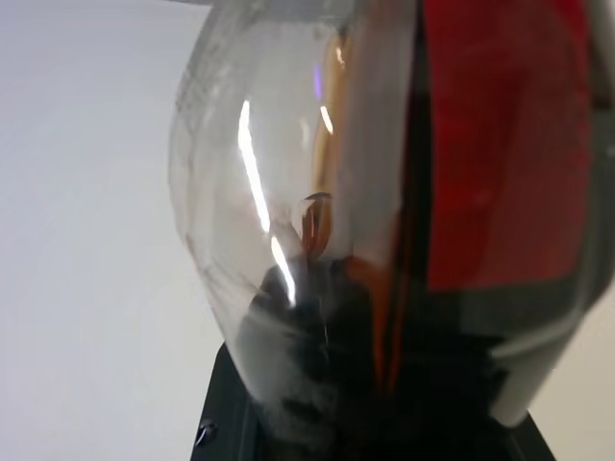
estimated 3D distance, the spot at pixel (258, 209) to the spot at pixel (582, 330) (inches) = 8
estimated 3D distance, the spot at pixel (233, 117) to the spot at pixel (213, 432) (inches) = 8
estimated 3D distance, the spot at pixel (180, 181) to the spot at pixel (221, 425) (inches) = 8
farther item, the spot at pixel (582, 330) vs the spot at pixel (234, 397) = spot at pixel (582, 330)
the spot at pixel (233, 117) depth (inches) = 9
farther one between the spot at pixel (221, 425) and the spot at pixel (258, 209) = spot at pixel (258, 209)
